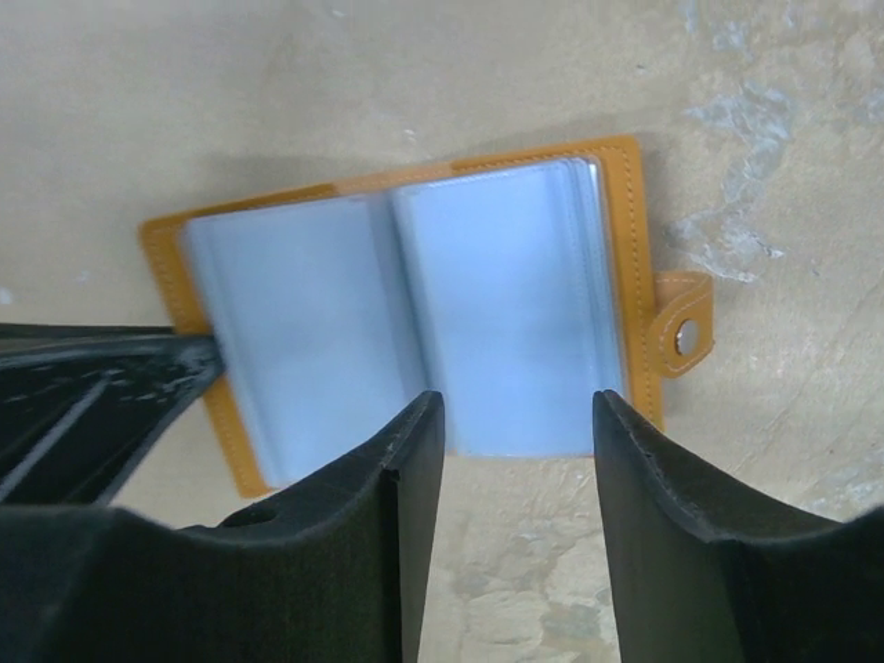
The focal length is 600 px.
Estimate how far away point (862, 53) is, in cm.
17.0
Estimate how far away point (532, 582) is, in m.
0.244
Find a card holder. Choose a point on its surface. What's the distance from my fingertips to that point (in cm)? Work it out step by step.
Where the fingertips would meet: pixel (517, 403), depth ≈ 15.0 cm
Card holder: pixel (631, 314), depth ≈ 19.3 cm
Ahead = object depth − fingertip depth = 19.3 − 15.0 = 4.3 cm
Right of the fingertips ≈ 3.6 cm
Down from the fingertips ≈ -2.4 cm
Total distance = √(ahead² + right² + down²) = √(4.3² + 3.6² + (-2.4)²) = 6.1 cm
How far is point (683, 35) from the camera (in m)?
0.174
